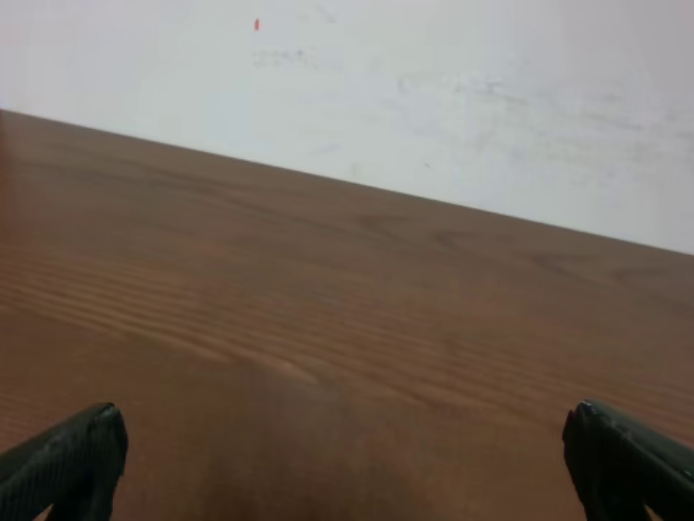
Operator: What depth would a depth sensor at the camera report for the spot at pixel (x=658, y=481)? Measure in mm. Digits only.
Robot: 68
Operator: Could you estimate how far the spot at pixel (x=528, y=462) is from the camera? Measure in mm. Digits only.
Robot: 291
Operator: Which one is farther, camera-wise: the spot at pixel (x=509, y=70) or the spot at pixel (x=584, y=368)?
Robot: spot at pixel (x=509, y=70)
Operator: Checking: how far is the spot at pixel (x=70, y=372) from my camera right now? Measure in mm. Digits only.
Robot: 290
Operator: What's the range from the camera to the spot at pixel (x=161, y=285)? Measure in mm. Digits only.
Robot: 375
